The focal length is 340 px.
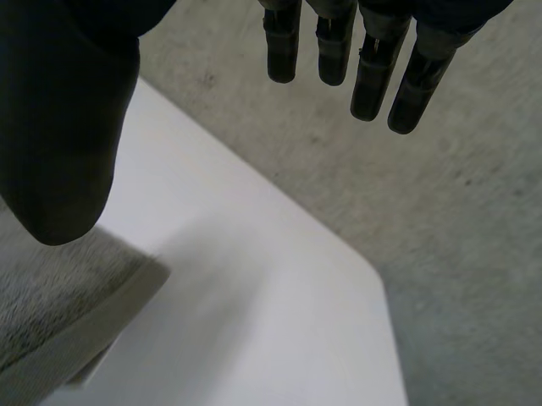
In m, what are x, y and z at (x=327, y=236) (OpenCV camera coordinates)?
(0.100, 0.061, 0.566)

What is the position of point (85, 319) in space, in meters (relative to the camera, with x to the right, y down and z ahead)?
(-0.112, 0.073, 0.203)

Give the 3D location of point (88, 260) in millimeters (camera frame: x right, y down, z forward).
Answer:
(-127, 43, 236)

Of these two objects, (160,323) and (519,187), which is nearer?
(160,323)

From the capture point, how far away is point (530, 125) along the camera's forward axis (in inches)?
19.09

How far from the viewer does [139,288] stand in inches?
9.54

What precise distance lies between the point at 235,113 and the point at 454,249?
440 millimetres

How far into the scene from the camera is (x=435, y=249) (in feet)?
1.879

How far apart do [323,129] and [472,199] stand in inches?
10.37

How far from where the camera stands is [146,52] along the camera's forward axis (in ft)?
1.856

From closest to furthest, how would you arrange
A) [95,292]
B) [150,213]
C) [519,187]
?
[95,292] < [150,213] < [519,187]

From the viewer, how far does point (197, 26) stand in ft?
1.755

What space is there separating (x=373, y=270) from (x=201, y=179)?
13.47 inches

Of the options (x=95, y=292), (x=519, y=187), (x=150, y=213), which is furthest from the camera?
(x=519, y=187)

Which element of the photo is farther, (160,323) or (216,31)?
(216,31)

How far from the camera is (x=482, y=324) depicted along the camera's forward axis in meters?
0.598

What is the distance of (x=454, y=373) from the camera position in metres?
0.644

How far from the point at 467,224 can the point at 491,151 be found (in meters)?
0.122

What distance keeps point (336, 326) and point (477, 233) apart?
333 millimetres

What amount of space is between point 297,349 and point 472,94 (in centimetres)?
44.2

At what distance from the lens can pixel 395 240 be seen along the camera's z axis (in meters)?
0.583

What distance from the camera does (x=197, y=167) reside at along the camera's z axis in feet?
1.479
